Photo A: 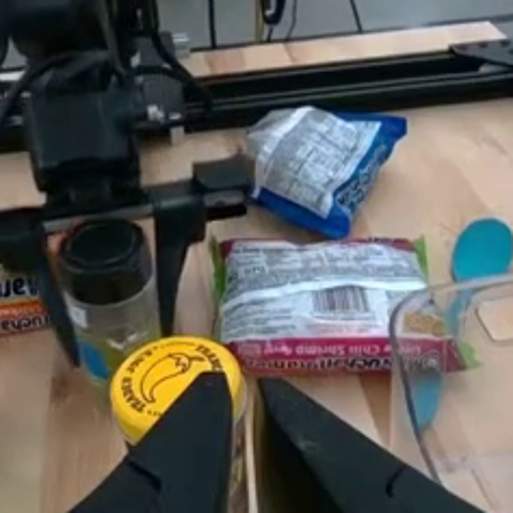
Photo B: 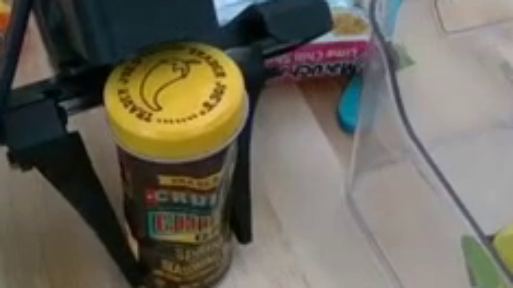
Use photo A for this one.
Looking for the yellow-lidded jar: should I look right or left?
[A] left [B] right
A
